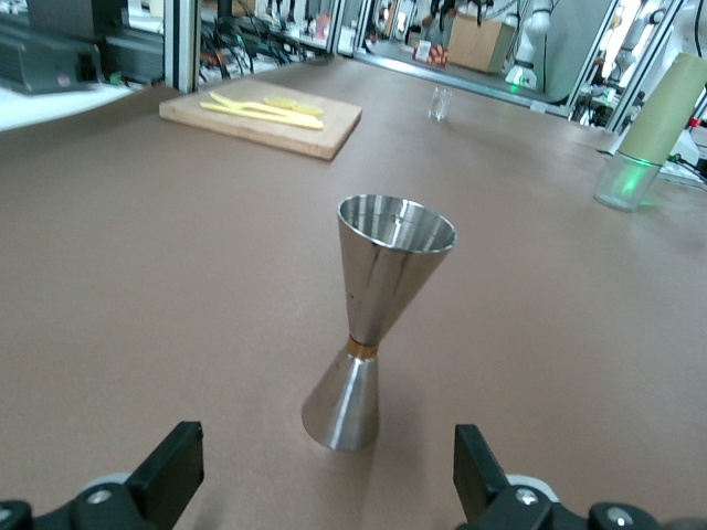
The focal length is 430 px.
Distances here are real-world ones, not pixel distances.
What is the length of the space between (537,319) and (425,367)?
133mm

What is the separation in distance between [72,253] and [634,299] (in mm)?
494

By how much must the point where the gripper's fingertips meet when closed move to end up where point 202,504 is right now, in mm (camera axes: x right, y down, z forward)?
(-51, 31, 5)

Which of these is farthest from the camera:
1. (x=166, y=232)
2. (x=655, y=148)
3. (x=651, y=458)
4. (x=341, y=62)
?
(x=341, y=62)

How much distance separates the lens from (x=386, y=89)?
128.2cm

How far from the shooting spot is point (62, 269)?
0.268 m

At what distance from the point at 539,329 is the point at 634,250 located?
31.9 centimetres

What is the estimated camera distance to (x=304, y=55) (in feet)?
5.076

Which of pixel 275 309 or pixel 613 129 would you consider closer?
pixel 275 309

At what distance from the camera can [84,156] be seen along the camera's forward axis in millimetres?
417

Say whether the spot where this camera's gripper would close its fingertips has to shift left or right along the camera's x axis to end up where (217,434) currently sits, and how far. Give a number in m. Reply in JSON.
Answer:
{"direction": "left", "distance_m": 0.054}

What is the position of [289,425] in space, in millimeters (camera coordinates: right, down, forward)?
(-33, 77, 211)

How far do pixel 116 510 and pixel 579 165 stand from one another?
1.093 metres

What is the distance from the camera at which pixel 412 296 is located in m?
0.170

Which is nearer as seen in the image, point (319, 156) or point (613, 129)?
point (319, 156)

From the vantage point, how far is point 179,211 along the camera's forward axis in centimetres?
36.7

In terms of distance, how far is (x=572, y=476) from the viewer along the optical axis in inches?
8.78

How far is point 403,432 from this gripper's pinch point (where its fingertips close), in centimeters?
7.2

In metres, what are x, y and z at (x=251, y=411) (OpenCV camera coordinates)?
(-0.053, 0.070, 0.212)

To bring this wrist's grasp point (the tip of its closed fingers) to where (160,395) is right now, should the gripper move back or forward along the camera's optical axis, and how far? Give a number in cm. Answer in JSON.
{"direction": "forward", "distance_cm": 4.3}

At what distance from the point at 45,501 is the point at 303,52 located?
1.664 m

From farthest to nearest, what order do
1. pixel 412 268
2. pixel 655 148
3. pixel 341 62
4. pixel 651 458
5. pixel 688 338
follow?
pixel 341 62
pixel 655 148
pixel 688 338
pixel 651 458
pixel 412 268

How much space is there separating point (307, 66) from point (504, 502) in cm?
139.2

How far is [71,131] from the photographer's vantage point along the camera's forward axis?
1.514 feet

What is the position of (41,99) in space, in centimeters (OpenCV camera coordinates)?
(-39.4, -21.2, 53.0)

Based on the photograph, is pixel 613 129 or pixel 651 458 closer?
pixel 651 458

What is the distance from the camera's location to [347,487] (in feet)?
0.622
